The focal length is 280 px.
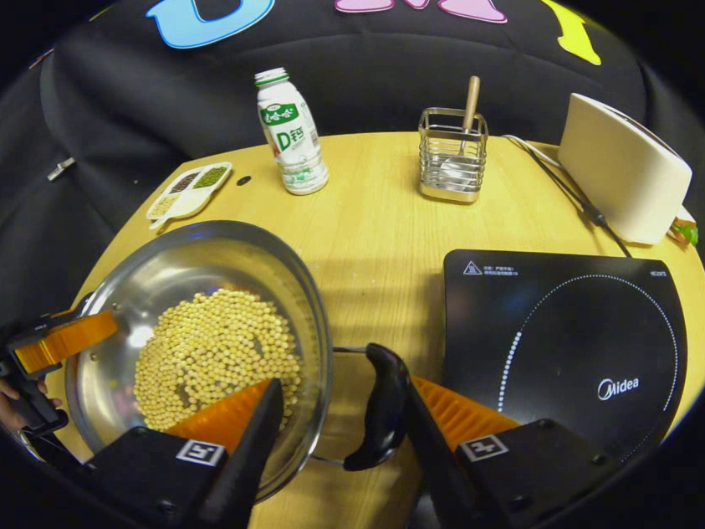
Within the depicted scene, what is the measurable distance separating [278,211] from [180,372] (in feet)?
0.859

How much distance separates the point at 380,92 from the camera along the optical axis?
48.6 centimetres

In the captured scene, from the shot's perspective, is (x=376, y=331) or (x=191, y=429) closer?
(x=191, y=429)

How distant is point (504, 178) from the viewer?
338mm

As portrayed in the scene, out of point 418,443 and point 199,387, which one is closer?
point 418,443

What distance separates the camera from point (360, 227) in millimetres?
310

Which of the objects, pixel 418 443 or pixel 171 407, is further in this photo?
pixel 171 407

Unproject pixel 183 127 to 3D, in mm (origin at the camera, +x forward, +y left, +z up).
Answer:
(493, 418, 395)

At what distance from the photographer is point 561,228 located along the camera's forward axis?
25.8 centimetres

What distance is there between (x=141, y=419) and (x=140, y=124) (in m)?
0.757

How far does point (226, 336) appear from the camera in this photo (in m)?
0.204

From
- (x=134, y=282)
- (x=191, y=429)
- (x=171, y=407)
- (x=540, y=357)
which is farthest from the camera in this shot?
(x=134, y=282)

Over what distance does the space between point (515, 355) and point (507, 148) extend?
447mm

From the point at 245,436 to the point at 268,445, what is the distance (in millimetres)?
24

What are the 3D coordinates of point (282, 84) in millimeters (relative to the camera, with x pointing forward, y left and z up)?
(239, 78, 240)

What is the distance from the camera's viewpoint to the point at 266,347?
7.67 inches

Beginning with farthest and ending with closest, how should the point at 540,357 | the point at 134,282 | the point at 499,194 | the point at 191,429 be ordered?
the point at 499,194 → the point at 134,282 → the point at 540,357 → the point at 191,429

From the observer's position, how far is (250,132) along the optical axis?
1.835 ft

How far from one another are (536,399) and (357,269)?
20.9 centimetres

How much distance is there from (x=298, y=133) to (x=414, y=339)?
289 millimetres

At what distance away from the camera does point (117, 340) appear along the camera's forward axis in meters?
0.185

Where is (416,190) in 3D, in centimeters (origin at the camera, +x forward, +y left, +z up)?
(34.3, -8.7, 11.3)

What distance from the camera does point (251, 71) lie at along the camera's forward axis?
41.9cm
